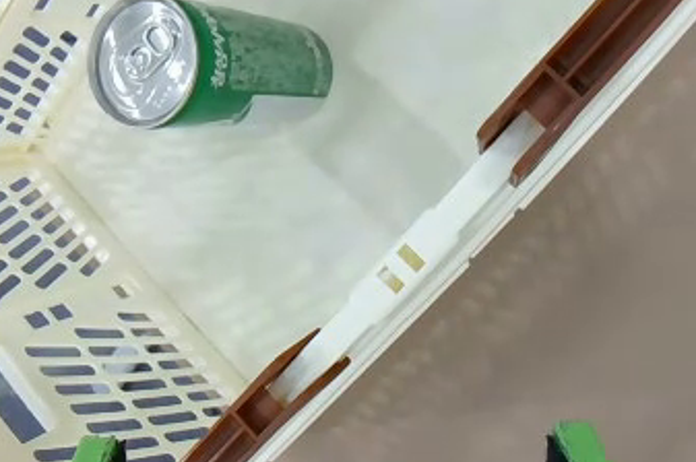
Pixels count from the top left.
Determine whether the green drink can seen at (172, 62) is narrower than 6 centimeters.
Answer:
Yep
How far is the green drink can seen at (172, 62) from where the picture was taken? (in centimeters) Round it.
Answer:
Looks like 26 centimeters.
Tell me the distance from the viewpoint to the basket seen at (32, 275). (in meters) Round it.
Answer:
Its depth is about 0.37 meters.
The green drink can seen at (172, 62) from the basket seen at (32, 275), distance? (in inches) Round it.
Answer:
About 6 inches apart.
